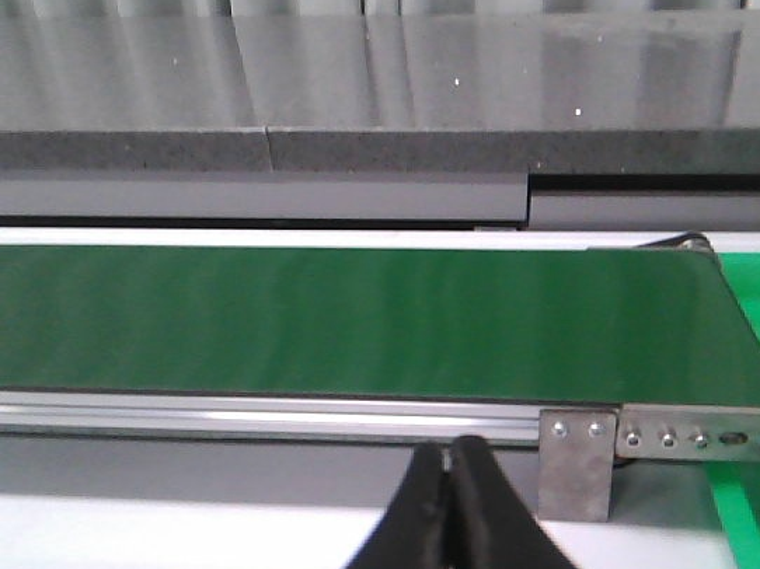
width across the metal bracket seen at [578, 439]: 0.032 metres
